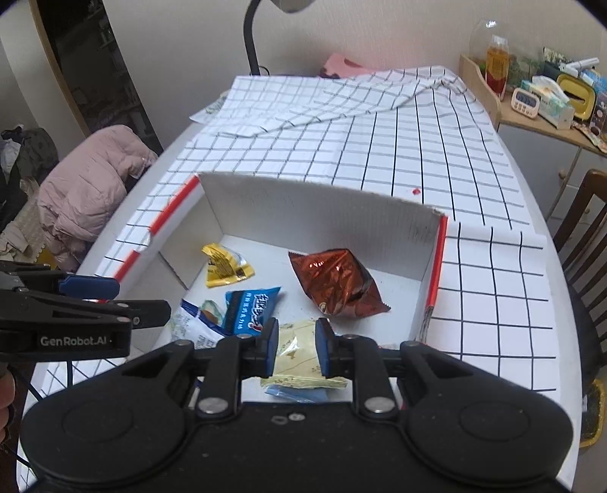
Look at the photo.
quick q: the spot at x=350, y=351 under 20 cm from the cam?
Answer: Yep
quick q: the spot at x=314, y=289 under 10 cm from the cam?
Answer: Nope
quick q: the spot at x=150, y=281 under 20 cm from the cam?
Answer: Nope
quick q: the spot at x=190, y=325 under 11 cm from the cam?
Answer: Nope
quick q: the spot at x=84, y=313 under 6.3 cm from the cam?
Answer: Nope
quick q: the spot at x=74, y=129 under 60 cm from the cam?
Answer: Nope
